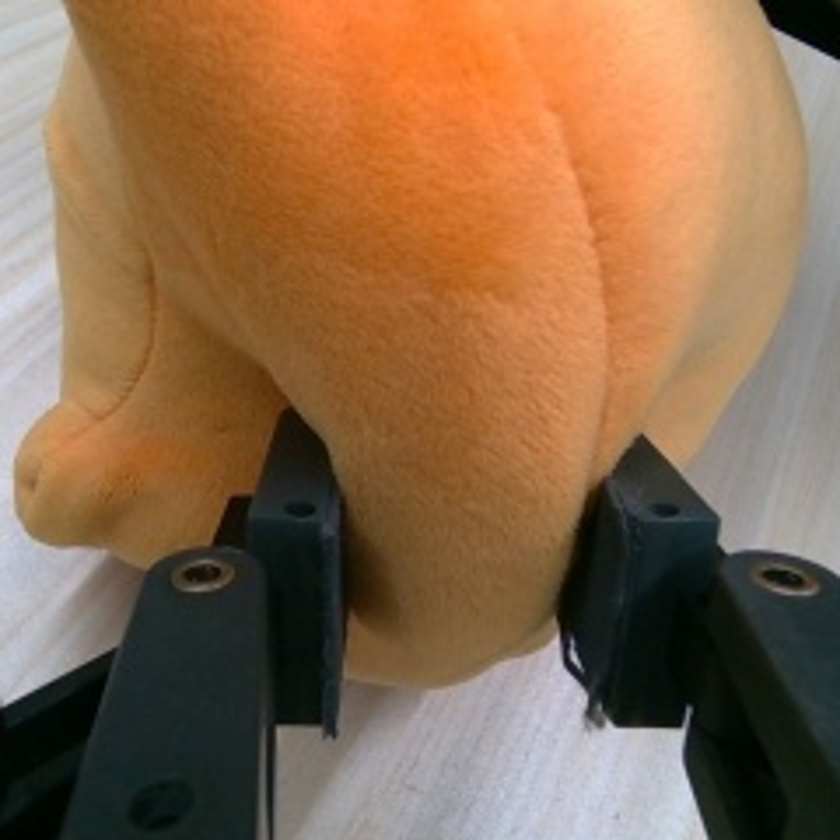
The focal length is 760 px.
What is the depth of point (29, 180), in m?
0.198
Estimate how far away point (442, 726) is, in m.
0.142
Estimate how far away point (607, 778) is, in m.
0.143
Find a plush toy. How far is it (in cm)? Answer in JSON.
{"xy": [428, 264], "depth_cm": 6.8}
